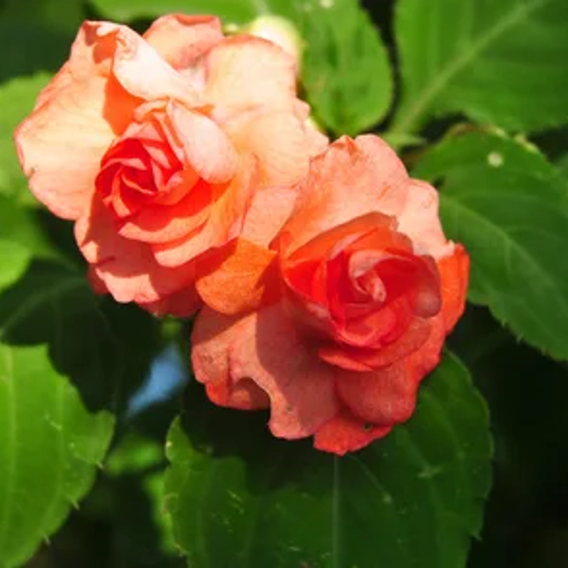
- The green leaf located at (547,4) or the orange petal located at (267,366), which one's closer? Answer in a sentence.
- Of the two, the orange petal located at (267,366) and the green leaf located at (547,4), the one nearest the camera is the orange petal.
- Measure the width of the orange rose located at (331,302) from the image. Answer in cm. Answer in a sentence.
- Side to side, the width of the orange rose located at (331,302) is about 3.7 cm.
- I need the length of the pair of orange flowers. Answer in cm. Answer in a sentence.
- The estimated length of the pair of orange flowers is 5.9 cm.
- What's the depth to the pair of orange flowers? Answer in cm. Answer in a sentence.
- In this image, the depth of the pair of orange flowers is roughly 25.7 cm.
- What distance separates the pair of orange flowers located at (248,225) from the rose petal located at (66,143)? Answer in cm. Answer in a sentence.
- The segment joining the pair of orange flowers located at (248,225) and the rose petal located at (66,143) has a length of 2.6 cm.
